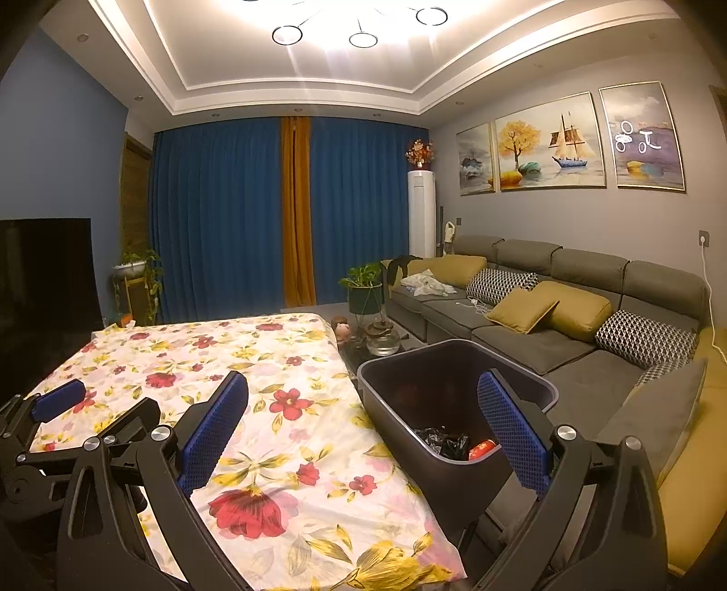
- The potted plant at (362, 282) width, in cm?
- 18.5cm.
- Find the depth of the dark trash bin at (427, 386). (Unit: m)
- 0.470m.
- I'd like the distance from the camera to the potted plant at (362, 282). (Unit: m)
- 1.567m.
